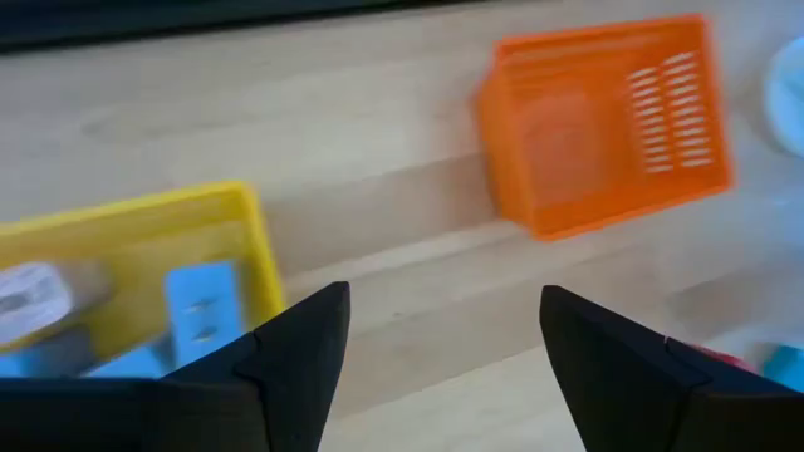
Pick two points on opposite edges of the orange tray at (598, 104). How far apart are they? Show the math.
Physical size ≈ 11.2 cm
Edge pixels: (586, 28), (617, 222)
Size in the image = √((617 - 586)² + (222 - 28)²) = 196 px
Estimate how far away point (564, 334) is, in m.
0.091
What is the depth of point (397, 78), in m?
0.257
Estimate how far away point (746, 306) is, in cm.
33.9
